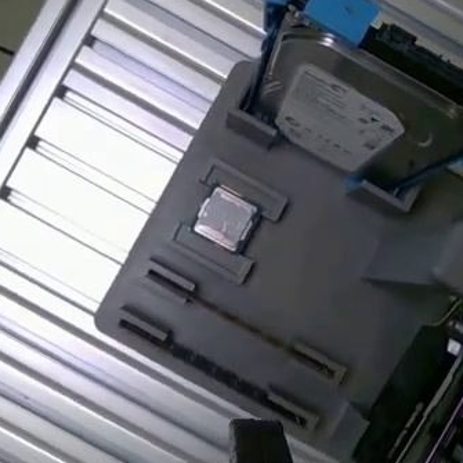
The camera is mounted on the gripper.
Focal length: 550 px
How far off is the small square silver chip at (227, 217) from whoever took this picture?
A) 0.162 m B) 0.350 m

B

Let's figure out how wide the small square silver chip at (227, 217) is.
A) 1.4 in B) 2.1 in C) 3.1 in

A

